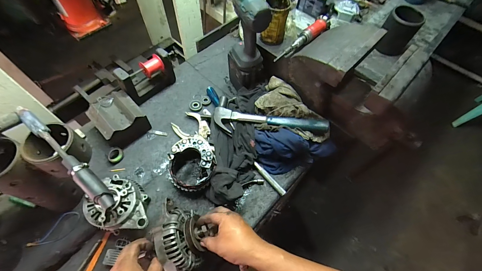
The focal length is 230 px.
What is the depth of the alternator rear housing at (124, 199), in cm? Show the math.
Edge pixels: (82, 203), (148, 203)
Actual size parallel to the image plane ≈ 16.3 cm
Size in the image = 148 - 82 = 66 px
Distance = focal length * actual size / size in the image = 230 * 16.3 / 66 = 56.8 cm
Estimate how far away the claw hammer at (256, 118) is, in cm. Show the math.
Edge pixels: (215, 107), (324, 132)
Actual size parallel to the image plane ≈ 32.4 cm
Size in the image = sqrt((324 - 215)^2 + (132 - 107)^2) = 112 px
Distance = focal length * actual size / size in the image = 230 * 32.4 / 112 = 66.5 cm
